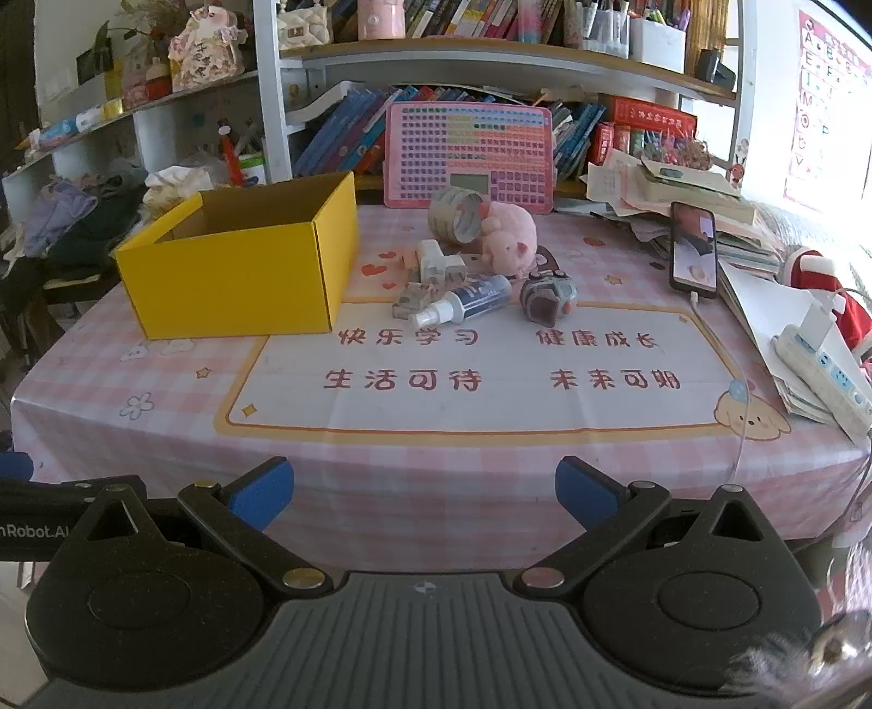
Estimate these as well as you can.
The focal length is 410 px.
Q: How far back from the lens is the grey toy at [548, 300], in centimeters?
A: 39.4 cm
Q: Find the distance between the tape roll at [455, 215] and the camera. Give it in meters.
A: 0.518 m
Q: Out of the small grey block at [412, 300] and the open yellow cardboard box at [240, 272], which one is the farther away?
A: The small grey block
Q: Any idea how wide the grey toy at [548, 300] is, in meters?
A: 0.056 m
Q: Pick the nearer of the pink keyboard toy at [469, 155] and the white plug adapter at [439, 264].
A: The white plug adapter
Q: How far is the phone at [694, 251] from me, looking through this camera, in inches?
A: 18.5 in
